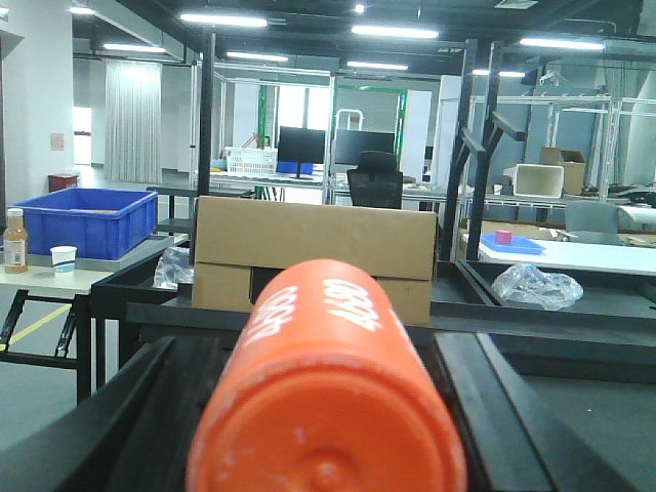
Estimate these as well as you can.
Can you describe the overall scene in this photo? This is a bright indoor workspace with dark metal-framed workbenches, computer monitors and long ceiling lights. Boxes, clear plastic bags and a blue bin sit on the tables in the background. In the foreground, a rounded orange object with pale markings is held close to the camera.
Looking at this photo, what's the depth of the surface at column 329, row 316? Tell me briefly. Maybe 98 mm.
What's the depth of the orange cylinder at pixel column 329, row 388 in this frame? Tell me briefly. Estimated at 77 mm.
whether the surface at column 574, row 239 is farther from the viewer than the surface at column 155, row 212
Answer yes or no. Yes.
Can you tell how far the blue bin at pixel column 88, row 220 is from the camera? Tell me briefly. About 1483 mm.
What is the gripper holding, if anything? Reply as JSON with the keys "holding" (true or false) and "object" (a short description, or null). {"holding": true, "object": "rounded orange object with pale markings"}
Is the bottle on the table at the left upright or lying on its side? The bottle is standing upright.
